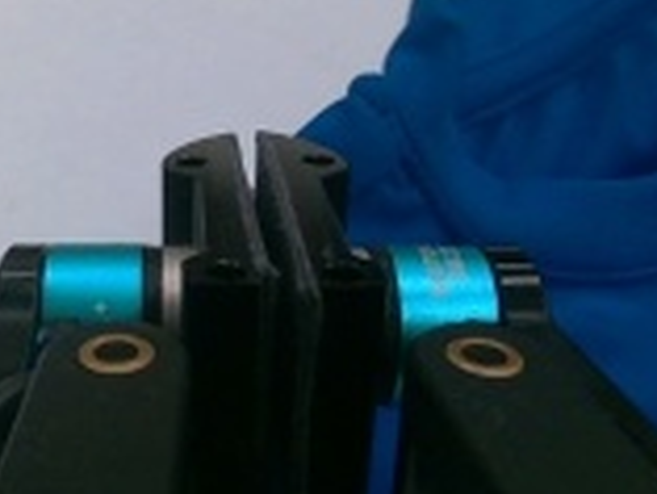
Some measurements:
**Question:** What is the depth value of the surface at (441, 90)?
**Answer:** Approx. 8.2 inches

**Question:** depth from camera for the surface at (600, 81)
**Answer:** Approx. 8.9 inches

**Question:** how far away is the surface at (361, 144) from the camera in this shot
**Answer:** Approx. 7.8 inches

**Question:** More than 1.6 inches between the camera and the surface at (211, 324)? Answer yes or no.
**Answer:** Yes

